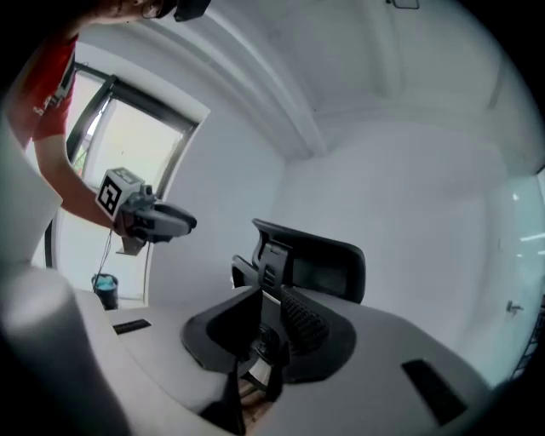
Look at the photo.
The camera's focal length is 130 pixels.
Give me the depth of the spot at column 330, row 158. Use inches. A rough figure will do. 49
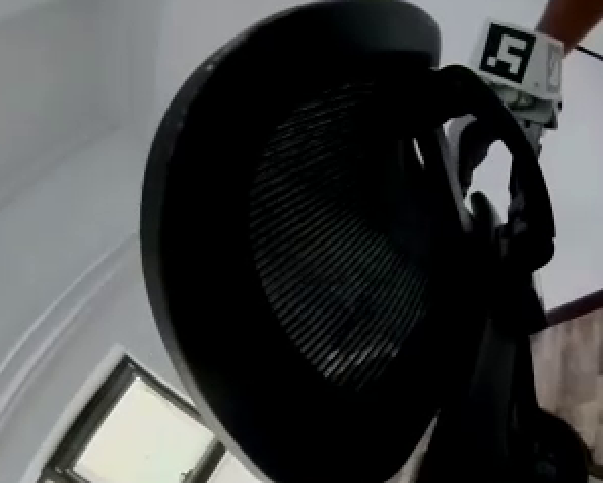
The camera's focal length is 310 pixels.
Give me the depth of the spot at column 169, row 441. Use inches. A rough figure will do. 75
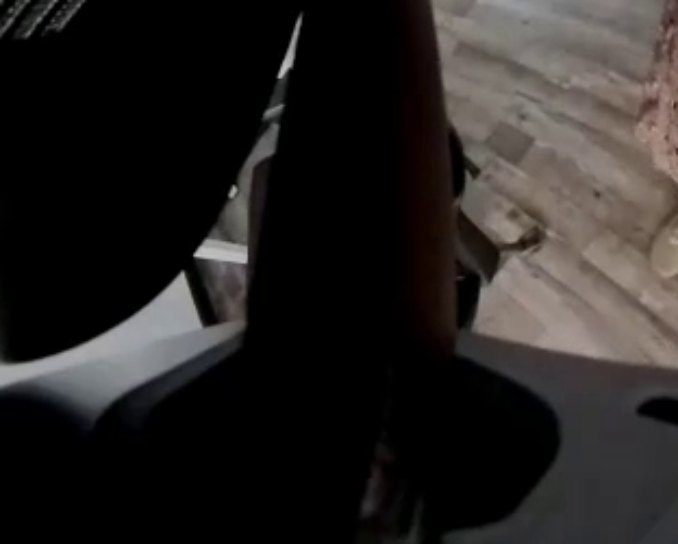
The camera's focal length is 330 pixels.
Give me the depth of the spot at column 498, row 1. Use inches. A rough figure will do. 33
